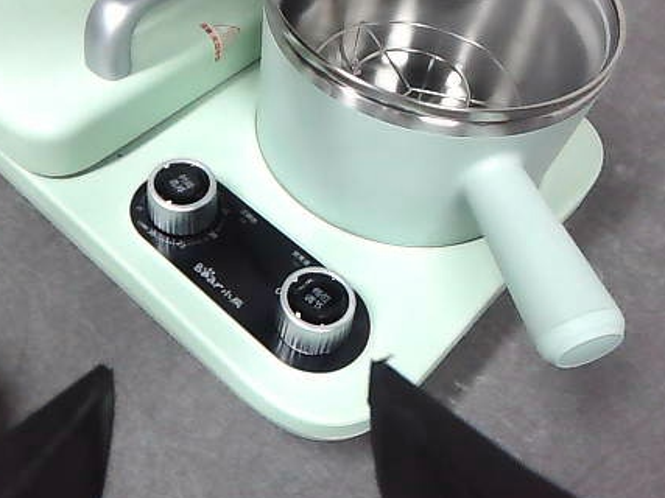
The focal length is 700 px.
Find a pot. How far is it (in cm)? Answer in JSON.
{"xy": [436, 64], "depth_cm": 37.1}
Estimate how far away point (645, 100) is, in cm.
49.7
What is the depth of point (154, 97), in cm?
36.1
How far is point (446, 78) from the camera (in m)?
0.369
